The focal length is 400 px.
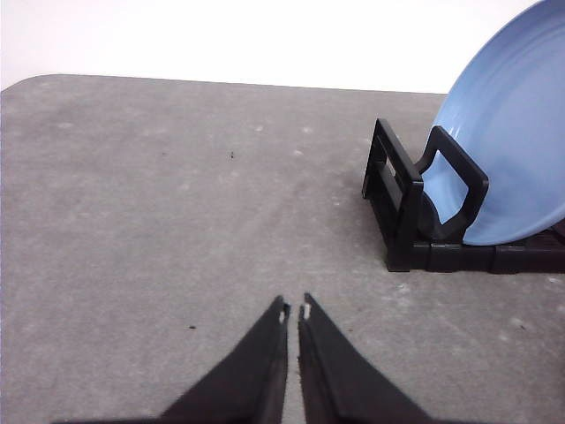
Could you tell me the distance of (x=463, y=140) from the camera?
0.387 meters

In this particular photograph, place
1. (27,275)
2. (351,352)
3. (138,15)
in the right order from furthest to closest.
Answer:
(138,15) → (27,275) → (351,352)

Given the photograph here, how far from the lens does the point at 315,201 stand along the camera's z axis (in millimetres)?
393

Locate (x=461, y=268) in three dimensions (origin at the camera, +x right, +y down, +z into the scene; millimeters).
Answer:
(131, 45, 317)

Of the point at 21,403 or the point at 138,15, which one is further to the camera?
the point at 138,15

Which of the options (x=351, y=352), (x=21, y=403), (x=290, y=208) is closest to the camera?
(x=351, y=352)

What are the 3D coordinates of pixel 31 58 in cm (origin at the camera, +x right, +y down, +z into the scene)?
(-44.6, -25.9, 68.2)

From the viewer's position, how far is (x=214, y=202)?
379mm

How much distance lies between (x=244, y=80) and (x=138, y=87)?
17.6 cm

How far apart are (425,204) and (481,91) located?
127 millimetres

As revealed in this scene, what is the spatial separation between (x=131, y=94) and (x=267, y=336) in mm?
611

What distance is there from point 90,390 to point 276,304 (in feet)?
0.518

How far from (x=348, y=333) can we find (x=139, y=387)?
12.6cm

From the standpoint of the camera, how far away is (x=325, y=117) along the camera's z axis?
591 millimetres

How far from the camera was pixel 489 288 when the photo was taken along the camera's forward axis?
11.96 inches

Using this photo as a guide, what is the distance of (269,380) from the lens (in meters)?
0.080

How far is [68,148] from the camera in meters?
0.453

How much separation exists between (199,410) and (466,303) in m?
0.262

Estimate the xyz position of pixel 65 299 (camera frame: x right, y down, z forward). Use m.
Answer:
(-0.151, 0.059, 0.267)

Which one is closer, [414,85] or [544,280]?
[544,280]

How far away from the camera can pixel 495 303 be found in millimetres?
291

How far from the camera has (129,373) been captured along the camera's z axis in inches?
8.90

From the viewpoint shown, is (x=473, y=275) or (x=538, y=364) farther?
(x=473, y=275)
